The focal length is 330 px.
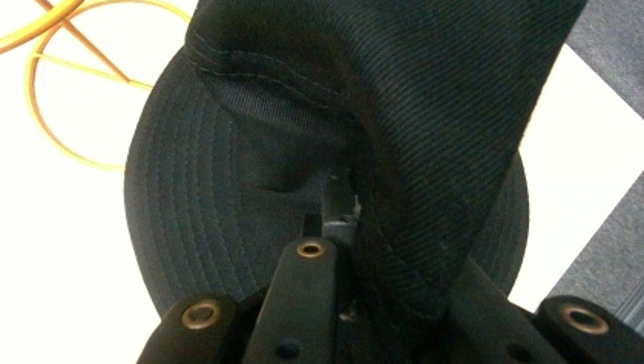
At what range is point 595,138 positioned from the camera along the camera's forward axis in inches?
13.73

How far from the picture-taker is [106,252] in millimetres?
273

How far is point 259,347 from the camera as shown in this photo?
51 mm

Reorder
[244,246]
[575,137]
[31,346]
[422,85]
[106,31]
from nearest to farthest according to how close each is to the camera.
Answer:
[422,85], [244,246], [31,346], [106,31], [575,137]

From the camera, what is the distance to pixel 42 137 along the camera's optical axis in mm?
277

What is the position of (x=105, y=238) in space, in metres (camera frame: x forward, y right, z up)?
(0.274, -0.180, -0.047)

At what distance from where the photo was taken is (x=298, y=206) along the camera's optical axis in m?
0.151

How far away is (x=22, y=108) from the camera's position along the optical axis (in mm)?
277

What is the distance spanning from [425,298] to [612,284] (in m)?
1.338

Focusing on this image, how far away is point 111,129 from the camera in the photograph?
28.5 cm

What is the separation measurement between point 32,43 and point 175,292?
0.285 meters

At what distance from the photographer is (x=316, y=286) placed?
0.065 m

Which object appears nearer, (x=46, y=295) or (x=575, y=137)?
(x=46, y=295)

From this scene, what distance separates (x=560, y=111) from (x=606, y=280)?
3.275 ft

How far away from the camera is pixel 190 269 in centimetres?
14.5

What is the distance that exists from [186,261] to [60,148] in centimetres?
21.5

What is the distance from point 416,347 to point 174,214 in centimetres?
12.2

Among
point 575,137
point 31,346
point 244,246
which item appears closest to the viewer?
point 244,246

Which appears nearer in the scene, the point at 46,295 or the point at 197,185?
the point at 197,185

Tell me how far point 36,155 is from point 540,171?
461mm

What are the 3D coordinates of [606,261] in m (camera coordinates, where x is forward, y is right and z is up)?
(1.026, 0.881, -0.247)

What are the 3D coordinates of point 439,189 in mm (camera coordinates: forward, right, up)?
(56, 20, -1)

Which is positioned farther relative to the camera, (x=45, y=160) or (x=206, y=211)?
(x=45, y=160)
